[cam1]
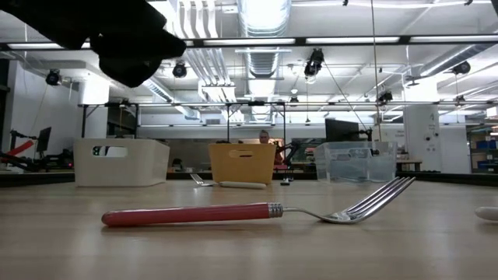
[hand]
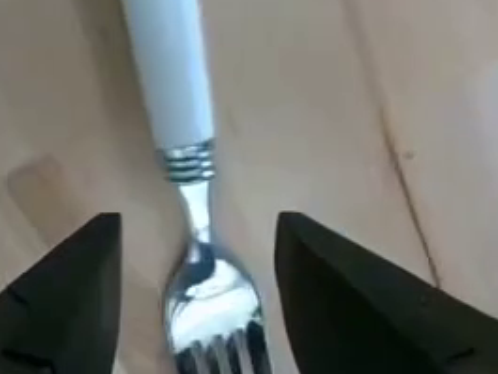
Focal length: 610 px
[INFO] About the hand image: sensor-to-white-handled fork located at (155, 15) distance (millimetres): 118
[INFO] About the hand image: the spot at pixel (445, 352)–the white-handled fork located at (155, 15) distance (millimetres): 81
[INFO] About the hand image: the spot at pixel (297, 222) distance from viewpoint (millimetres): 106
